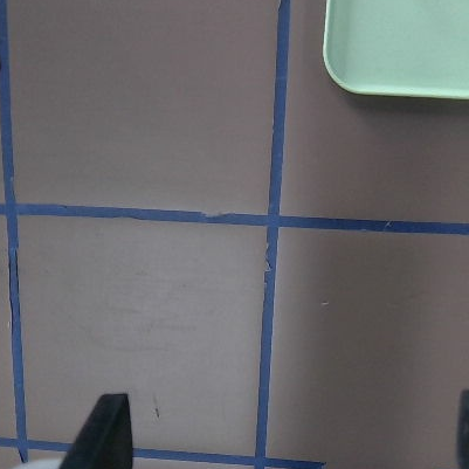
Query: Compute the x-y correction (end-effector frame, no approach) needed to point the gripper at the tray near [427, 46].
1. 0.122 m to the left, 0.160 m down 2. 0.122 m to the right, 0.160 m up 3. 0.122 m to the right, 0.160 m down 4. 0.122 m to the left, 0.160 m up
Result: 2.
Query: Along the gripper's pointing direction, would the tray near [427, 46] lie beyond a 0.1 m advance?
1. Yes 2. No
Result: 1.
